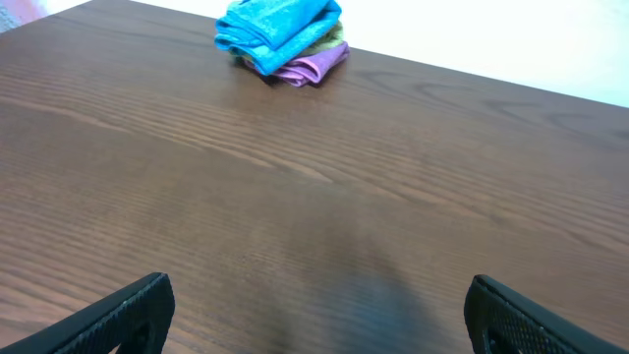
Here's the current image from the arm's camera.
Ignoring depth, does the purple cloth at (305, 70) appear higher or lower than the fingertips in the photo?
higher

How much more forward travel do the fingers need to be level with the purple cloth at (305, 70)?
38.9 centimetres

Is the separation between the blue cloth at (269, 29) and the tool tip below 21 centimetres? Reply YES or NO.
NO

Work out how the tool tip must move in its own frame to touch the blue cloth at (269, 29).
5.9 centimetres to the left / 6.4 centimetres up / 36.7 centimetres forward

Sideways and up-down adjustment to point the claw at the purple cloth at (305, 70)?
1.6 centimetres to the left / 1.2 centimetres up

